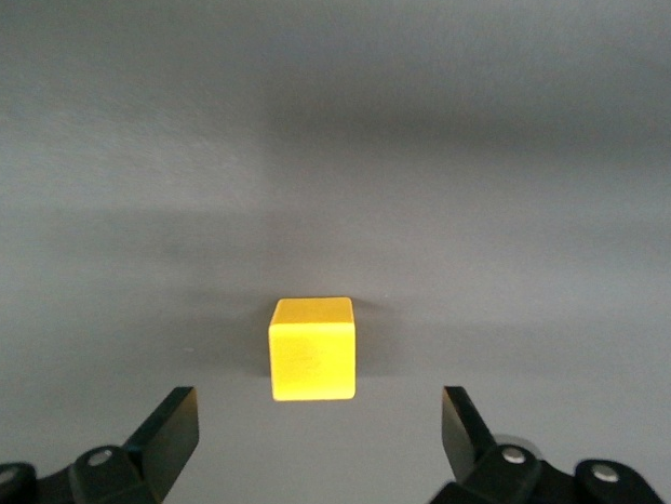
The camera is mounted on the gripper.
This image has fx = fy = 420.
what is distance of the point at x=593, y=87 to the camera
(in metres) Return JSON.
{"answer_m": 0.272}
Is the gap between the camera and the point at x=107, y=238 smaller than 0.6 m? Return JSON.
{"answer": true}
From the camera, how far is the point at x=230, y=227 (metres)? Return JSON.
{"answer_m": 0.283}
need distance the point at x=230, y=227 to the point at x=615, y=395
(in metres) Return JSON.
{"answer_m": 0.316}
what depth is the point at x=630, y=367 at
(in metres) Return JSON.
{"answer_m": 0.313}
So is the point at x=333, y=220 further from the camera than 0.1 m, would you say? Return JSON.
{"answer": true}
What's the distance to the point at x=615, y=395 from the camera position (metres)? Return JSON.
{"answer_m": 0.318}
